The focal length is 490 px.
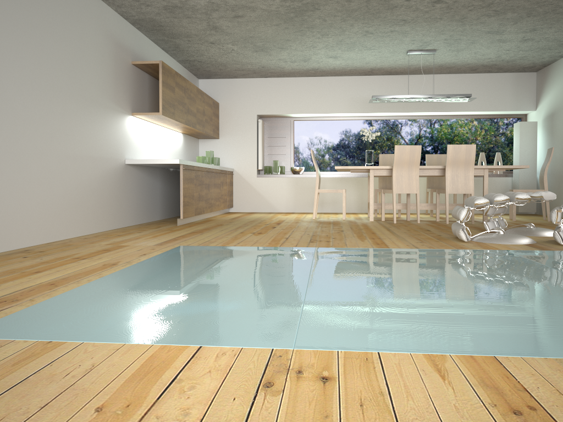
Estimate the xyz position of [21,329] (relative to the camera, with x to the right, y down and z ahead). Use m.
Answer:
(-0.89, 0.46, 1.66)

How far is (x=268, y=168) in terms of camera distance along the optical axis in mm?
8990

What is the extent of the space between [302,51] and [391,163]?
237 centimetres

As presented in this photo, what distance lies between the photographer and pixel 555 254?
138 inches

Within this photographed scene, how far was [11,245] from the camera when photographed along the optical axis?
3.70m

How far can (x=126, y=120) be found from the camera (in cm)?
578

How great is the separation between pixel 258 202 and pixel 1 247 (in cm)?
559

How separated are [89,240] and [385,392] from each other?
3.71 meters

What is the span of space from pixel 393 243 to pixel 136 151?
3506mm

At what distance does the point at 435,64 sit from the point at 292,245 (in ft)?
17.0

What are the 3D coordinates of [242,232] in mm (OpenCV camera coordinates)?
(-409, 378, 5146)

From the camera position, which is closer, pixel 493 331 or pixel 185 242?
pixel 493 331

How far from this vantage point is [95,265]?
9.91 feet

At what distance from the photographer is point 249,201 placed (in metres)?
8.95

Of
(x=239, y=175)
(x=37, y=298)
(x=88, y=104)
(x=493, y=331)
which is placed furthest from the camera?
(x=239, y=175)

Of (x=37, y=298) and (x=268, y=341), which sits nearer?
(x=268, y=341)

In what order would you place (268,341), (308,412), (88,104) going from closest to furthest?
(308,412)
(268,341)
(88,104)

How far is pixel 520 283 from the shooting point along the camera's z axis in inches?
97.1

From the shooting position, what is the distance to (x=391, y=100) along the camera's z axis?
7.12 meters

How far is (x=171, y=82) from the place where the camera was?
627 centimetres

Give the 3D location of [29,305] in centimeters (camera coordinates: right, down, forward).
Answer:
(-104, 45, 201)

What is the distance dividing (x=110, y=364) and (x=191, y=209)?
4.98 metres

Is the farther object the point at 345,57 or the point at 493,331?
the point at 345,57
